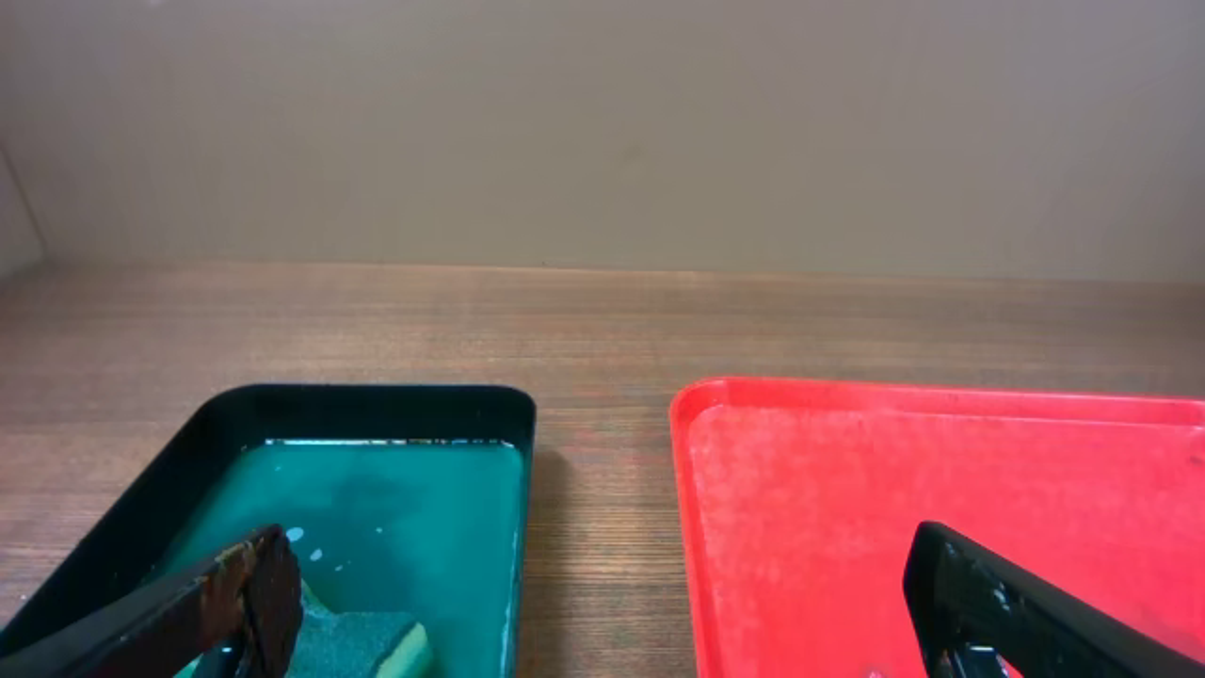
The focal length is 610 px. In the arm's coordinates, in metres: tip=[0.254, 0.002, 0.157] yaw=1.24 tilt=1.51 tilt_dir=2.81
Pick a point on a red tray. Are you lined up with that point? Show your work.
Red tray: pixel (818, 462)
Where the gripper would land if lowered vertically: below the image
Gap right in the image ≈ 0.138 m
Gap up in the image ≈ 0.222 m
Image right, in the arm's axes = (cos(yaw), sin(yaw)) = (cos(1.24), sin(1.24)) = (0.325, 0.946)
Image up, in the arm's axes = (-sin(yaw), cos(yaw)) = (-0.946, 0.325)
Move = gap right × image right + gap up × image up = 0.138 × (0.325, 0.946) + 0.222 × (-0.946, 0.325) = (-0.165, 0.203) m
Goal = tip + move = (0.254, 0.002) + (-0.165, 0.203) = (0.089, 0.205) m
Distance to move = √((-0.165)² + 0.203²) = 0.262 m
Lined up (within 0.02 m)? 0.262 ≥ 0.02, so no
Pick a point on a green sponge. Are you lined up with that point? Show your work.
Green sponge: pixel (353, 643)
Where the gripper would land if lowered vertically: below the image
Gap right in the image ≈ -0.087 m
Gap up in the image ≈ 0.074 m
Image right, in the arm's axes = (cos(yaw), sin(yaw)) = (cos(1.24), sin(1.24)) = (0.325, 0.946)
Image up, in the arm's axes = (-sin(yaw), cos(yaw)) = (-0.946, 0.325)
Move = gap right × image right + gap up × image up = -0.087 × (0.325, 0.946) + 0.074 × (-0.946, 0.325) = (-0.098, -0.058) m
Goal = tip + move = (0.254, 0.002) + (-0.098, -0.058) = (0.156, -0.056) m
Distance to move = √((-0.098)² + (-0.058)²) = 0.114 m
Lined up (within 0.02 m)? 0.114 ≥ 0.02, so no
